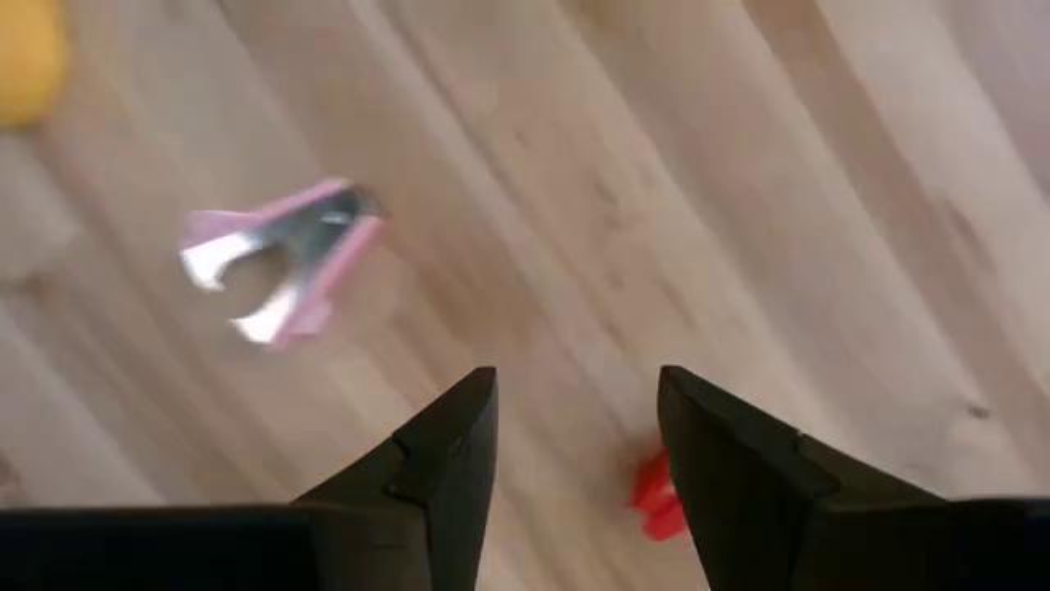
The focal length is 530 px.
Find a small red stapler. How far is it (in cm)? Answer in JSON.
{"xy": [658, 494], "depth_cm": 17.6}
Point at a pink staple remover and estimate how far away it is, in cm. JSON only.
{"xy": [320, 237], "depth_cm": 17.9}
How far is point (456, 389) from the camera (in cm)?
9.4
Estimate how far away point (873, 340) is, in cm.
17.1
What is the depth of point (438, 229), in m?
0.177
